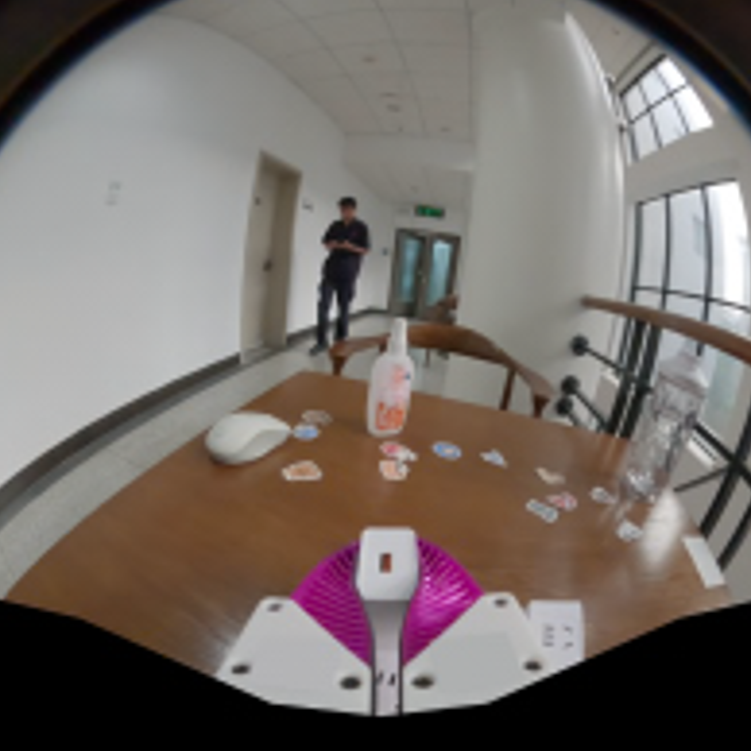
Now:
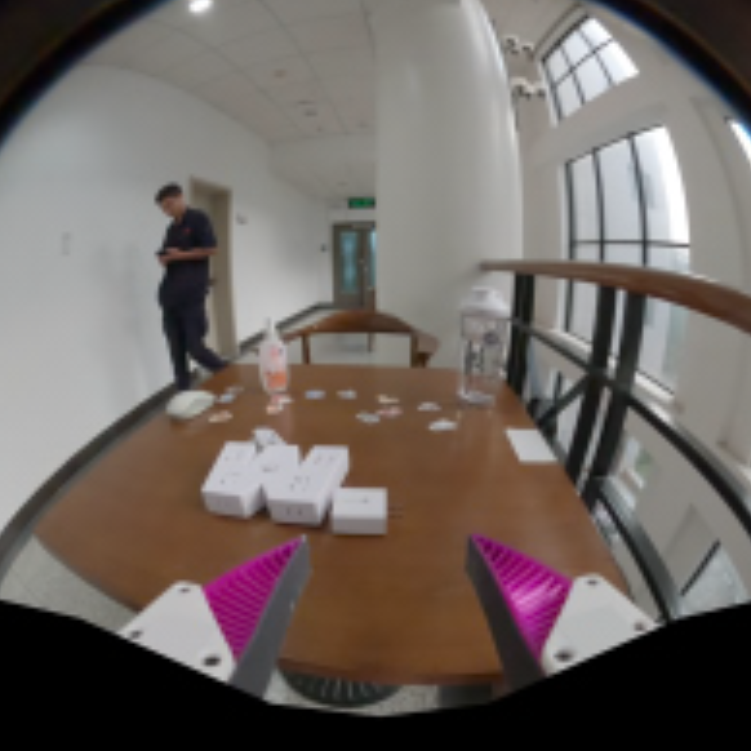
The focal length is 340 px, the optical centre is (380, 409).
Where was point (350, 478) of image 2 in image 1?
hidden
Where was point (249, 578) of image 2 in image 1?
on the gripper
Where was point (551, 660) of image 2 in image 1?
on the gripper
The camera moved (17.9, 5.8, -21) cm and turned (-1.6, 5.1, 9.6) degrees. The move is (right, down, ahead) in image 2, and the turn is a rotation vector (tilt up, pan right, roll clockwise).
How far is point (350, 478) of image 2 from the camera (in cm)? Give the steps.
Same point in image 1: hidden, so can't triangulate
Depth by eye ≈ 40.0 cm
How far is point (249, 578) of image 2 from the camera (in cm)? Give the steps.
Same point in image 1: it moves with the camera, so can't triangulate
Depth by eye ≈ 10.7 cm
